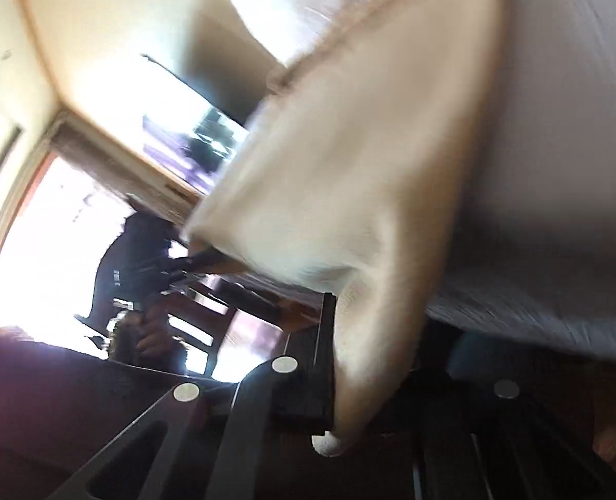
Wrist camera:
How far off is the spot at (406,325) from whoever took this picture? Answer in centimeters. Its depth is about 9.0 cm.
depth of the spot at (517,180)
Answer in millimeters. Somewhere near 83 mm.
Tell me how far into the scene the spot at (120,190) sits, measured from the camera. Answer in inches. Estimated at 97.7 in.
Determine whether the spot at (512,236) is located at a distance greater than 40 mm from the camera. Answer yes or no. Yes
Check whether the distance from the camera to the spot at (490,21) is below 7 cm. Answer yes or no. No
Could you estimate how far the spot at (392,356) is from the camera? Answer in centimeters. 8.8 cm.
